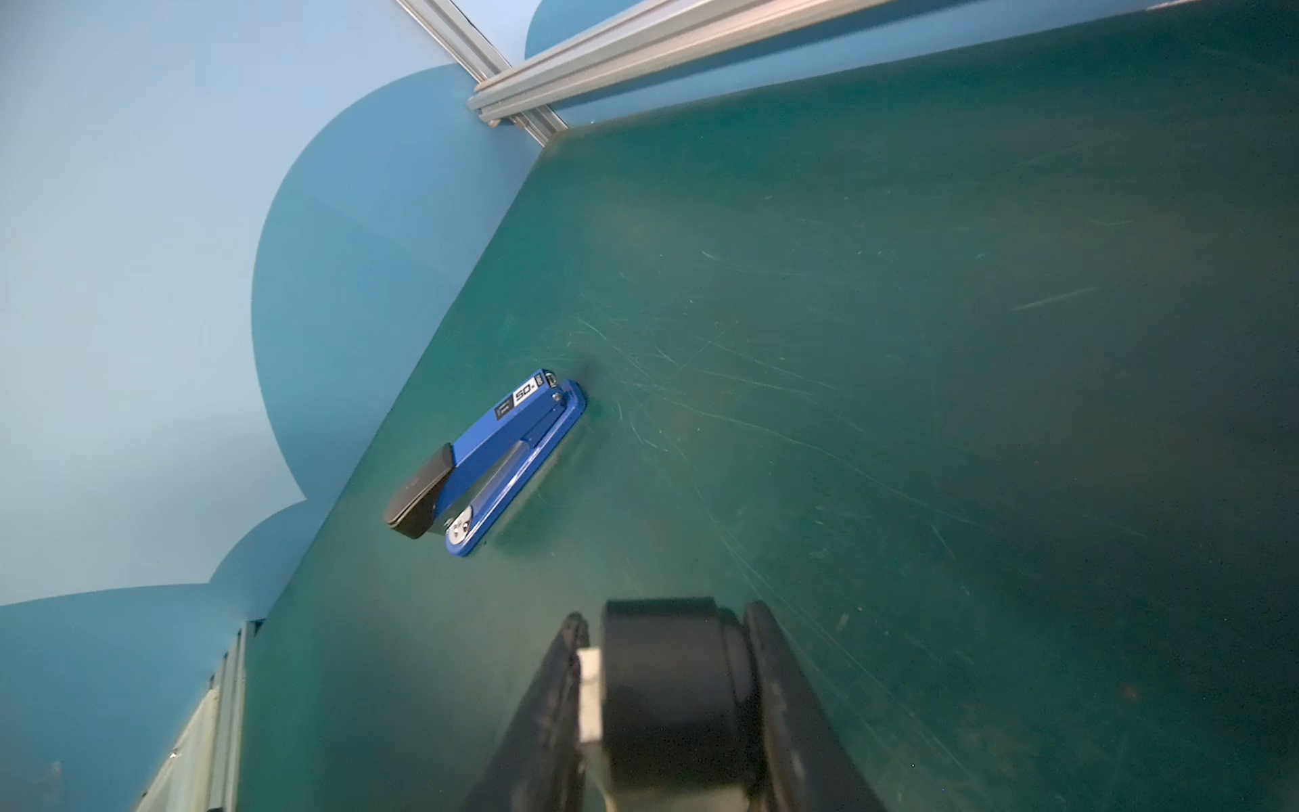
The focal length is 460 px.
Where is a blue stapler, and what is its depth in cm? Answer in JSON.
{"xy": [475, 475], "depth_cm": 31.4}
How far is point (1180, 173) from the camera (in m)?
0.161
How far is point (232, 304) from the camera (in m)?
0.499
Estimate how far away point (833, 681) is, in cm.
16.4
